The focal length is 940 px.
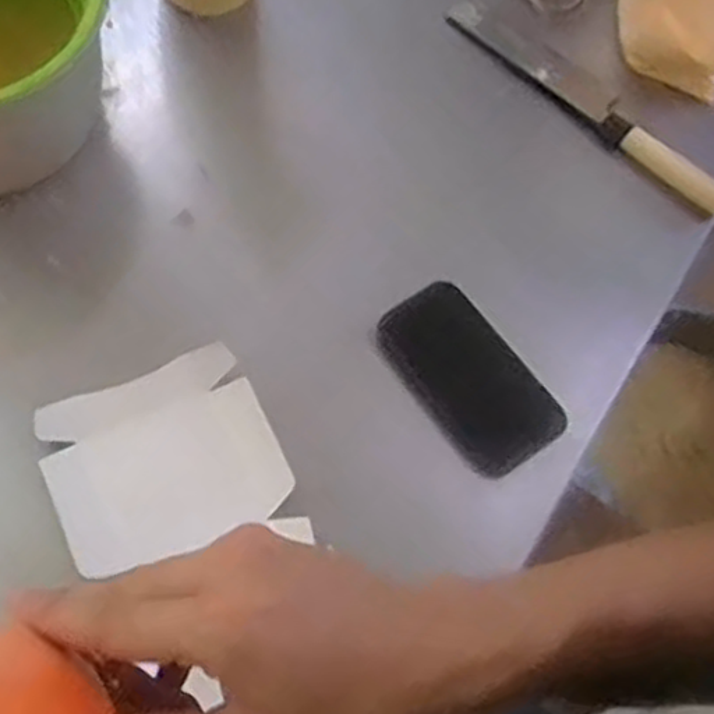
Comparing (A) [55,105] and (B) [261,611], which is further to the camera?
(A) [55,105]

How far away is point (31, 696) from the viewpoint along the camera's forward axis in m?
0.301

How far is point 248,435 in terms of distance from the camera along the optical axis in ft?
2.305

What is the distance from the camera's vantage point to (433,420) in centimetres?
76.9

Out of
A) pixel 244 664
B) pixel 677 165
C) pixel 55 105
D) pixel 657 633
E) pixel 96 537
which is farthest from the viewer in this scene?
pixel 677 165

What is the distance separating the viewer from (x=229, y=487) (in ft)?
2.260

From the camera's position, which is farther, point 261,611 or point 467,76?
point 467,76

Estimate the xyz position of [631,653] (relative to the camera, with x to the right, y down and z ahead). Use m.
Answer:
(0.098, 0.109, 0.372)

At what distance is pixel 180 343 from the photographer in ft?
2.492

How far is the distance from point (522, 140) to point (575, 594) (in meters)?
0.604

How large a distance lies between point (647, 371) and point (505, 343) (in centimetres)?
75.4

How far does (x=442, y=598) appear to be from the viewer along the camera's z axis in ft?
1.165

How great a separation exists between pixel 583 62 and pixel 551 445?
41.5 cm

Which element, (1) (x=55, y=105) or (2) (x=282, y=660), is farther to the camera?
(1) (x=55, y=105)

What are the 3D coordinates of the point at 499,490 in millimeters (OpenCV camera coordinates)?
(107, 102, 759)

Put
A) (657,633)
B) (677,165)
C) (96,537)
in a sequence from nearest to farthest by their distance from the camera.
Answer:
(657,633), (96,537), (677,165)

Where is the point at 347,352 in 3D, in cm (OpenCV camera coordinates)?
(-1.0, -0.4, 77.4)

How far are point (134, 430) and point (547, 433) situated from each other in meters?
0.322

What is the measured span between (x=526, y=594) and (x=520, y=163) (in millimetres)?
595

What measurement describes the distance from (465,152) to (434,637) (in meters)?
0.653

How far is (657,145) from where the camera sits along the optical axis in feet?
2.917

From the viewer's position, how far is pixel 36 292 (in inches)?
29.48

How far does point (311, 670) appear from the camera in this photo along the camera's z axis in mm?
318
